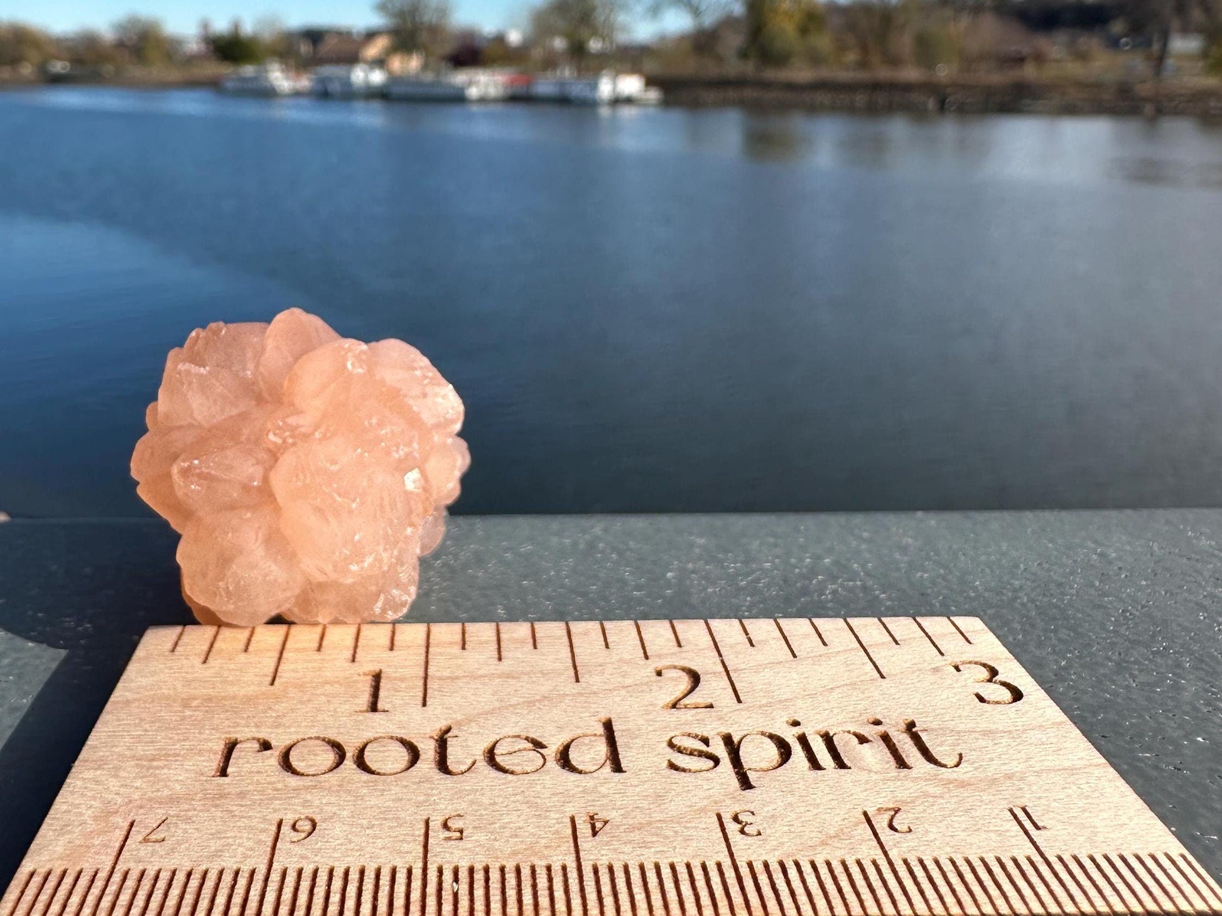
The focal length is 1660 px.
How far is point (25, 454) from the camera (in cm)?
20.8
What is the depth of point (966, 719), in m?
0.14
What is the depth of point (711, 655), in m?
0.15
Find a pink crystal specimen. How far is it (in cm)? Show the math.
Location: (301, 470)
Edges: (147, 412), (445, 522)
Span in the image = √((445 - 147)² + (522 - 412)²) = 318 px
Actual span ≈ 2.9 cm
Distance = focal length × actual span / span in the image = 1660 × 2.9 / 318 = 15.1 cm
